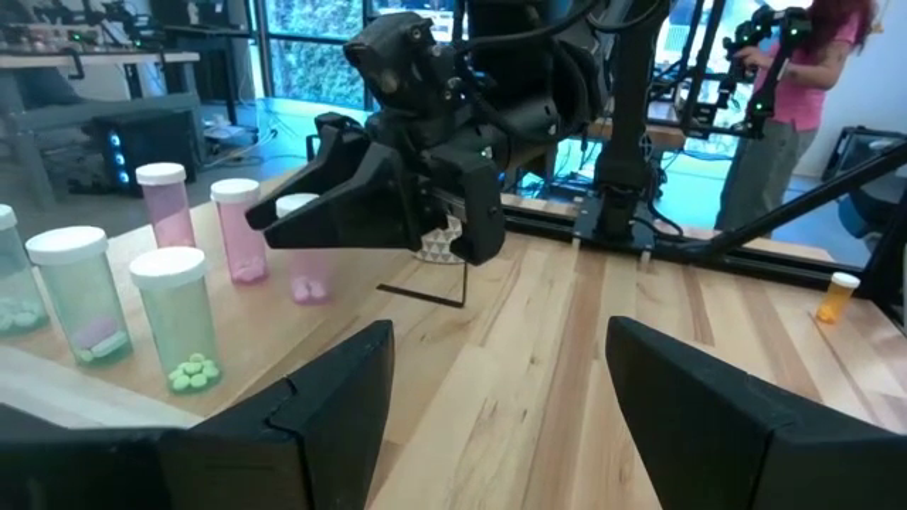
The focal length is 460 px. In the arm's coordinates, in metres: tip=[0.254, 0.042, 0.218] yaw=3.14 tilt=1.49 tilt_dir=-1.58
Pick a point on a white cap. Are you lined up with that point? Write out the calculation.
White cap: pixel (67, 245)
Spot straight below the gripper: below the picture
Error right in the picture ≈ -0.173 m
Error up in the picture ≈ 0.084 m
Picture right, in the arm's axes = (cos(yaw), sin(yaw)) = (cos(3.14), sin(3.14)) = (-1.000, 0.002)
Picture up, in the arm's axes = (-sin(yaw), cos(yaw)) = (-0.002, -1.000)
Move = error right * picture right + error up * picture up = -0.173 * (-1.000, 0.002) + 0.084 * (-0.002, -1.000) = (0.173, -0.084) m
Target = tip + move = (0.254, 0.042) + (0.173, -0.084) = (0.427, -0.042) m
Distance to move = sqrt(0.173^2 + (-0.084)^2) = 0.192 m
Lined up (within 0.02 m)? 0.192 >= 0.02, so no
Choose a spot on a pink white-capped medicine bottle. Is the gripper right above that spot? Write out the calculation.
Pink white-capped medicine bottle: pixel (309, 261)
Spot straight below the gripper: below the picture
Error right in the picture ≈ -0.093 m
Error up in the picture ≈ 0.153 m
Picture right, in the arm's axes = (cos(yaw), sin(yaw)) = (cos(3.14), sin(3.14)) = (-1.000, 0.002)
Picture up, in the arm's axes = (-sin(yaw), cos(yaw)) = (-0.002, -1.000)
Move = error right * picture right + error up * picture up = -0.093 * (-1.000, 0.002) + 0.153 * (-0.002, -1.000) = (0.093, -0.153) m
Target = tip + move = (0.254, 0.042) + (0.093, -0.153) = (0.347, -0.111) m
Distance to move = sqrt(0.093^2 + (-0.153)^2) = 0.179 m
Lined up (within 0.02 m)? 0.179 >= 0.02, so no
